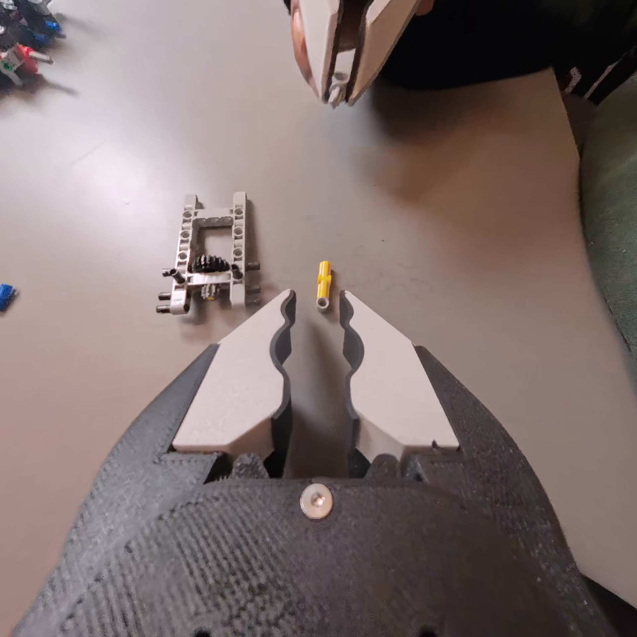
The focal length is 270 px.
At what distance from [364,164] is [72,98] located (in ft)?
0.76

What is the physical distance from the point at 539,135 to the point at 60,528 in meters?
0.40

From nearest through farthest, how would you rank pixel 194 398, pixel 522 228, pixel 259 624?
1. pixel 259 624
2. pixel 194 398
3. pixel 522 228

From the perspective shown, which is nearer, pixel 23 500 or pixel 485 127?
pixel 23 500

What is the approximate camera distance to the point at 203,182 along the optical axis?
0.19 m

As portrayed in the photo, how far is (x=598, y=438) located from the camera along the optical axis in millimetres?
151

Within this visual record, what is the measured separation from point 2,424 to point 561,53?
48.4cm

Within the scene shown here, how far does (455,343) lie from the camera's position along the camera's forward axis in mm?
164

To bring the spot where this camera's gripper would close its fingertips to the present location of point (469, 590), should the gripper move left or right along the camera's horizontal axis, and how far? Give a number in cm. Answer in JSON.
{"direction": "right", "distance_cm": 2.3}

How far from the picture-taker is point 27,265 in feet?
0.54

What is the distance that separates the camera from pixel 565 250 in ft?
0.61

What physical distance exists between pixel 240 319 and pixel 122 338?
0.221ft

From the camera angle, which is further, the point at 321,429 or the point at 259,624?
the point at 321,429

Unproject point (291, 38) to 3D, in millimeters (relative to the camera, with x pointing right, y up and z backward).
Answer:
(-24, 250, -238)

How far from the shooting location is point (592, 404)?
0.16 metres

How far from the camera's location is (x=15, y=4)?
205 mm

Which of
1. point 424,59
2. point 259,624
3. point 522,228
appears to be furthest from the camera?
point 424,59

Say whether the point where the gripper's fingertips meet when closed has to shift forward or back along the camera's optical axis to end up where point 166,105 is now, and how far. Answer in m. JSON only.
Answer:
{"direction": "forward", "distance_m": 0.056}

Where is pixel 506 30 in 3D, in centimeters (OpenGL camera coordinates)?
(15.5, 23.8, -22.1)

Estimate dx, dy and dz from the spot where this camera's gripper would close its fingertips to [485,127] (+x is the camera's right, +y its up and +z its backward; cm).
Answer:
(13.7, 14.1, -6.5)

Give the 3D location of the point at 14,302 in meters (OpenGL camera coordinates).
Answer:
(-0.180, 0.010, -0.158)

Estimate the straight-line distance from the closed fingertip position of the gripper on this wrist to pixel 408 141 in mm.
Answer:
155

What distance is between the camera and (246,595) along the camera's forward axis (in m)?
0.04

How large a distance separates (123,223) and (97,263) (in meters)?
0.03

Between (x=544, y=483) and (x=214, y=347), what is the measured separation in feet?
0.60

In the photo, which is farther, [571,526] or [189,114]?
[189,114]

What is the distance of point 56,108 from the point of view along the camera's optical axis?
0.20 m
